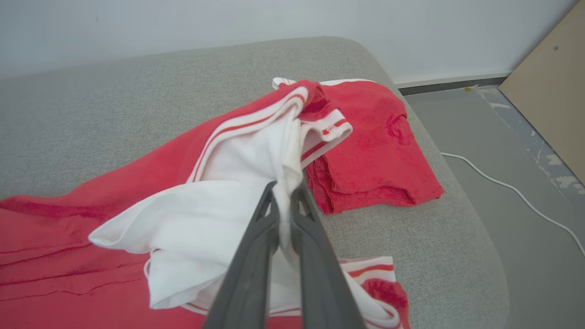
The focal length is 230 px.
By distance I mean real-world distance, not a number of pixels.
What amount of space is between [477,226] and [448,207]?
0.033 metres

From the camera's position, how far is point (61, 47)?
17.47 inches

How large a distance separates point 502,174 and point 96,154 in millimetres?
937

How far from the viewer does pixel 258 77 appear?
0.324 meters

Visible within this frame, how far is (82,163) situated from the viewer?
24.3 cm

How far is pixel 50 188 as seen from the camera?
23.0 centimetres

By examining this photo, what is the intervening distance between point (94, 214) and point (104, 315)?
3.39 inches

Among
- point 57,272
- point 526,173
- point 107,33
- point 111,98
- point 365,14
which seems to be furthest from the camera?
point 526,173

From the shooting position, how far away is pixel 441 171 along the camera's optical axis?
26.2cm

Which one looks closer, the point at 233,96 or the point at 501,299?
the point at 501,299

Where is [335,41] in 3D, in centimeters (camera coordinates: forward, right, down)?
(40.5, 7.7, -25.5)

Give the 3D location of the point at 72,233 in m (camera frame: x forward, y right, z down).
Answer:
(0.193, -0.197, 0.047)

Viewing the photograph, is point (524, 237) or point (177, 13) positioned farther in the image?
point (524, 237)

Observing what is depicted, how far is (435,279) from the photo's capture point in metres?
0.204

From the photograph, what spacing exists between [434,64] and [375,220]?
0.726 m

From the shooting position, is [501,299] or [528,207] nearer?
[501,299]

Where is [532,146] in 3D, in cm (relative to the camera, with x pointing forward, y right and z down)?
(70.3, 78.9, -11.4)

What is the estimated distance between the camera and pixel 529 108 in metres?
0.742

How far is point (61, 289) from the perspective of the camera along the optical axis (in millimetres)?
179

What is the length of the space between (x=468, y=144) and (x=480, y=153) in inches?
1.72

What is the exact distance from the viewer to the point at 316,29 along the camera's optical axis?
0.540 meters

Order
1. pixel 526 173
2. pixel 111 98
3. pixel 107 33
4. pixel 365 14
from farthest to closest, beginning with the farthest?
1. pixel 526 173
2. pixel 365 14
3. pixel 107 33
4. pixel 111 98

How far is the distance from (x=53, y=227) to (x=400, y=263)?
0.322 metres
